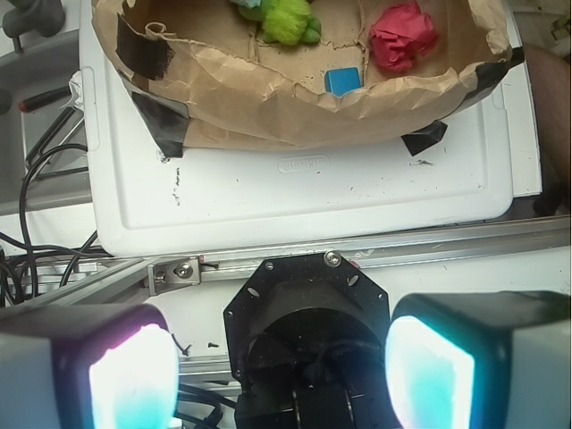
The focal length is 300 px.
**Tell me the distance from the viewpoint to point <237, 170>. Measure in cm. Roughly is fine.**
29 centimetres from the camera.

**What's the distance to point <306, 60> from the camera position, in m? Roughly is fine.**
The depth is 0.27 metres.

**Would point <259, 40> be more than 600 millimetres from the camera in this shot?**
No.

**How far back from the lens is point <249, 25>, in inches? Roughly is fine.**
The camera is 11 inches from point <249, 25>.

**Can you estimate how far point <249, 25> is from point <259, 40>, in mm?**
Around 18 millimetres, point to point.

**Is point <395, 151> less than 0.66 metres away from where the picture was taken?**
Yes.

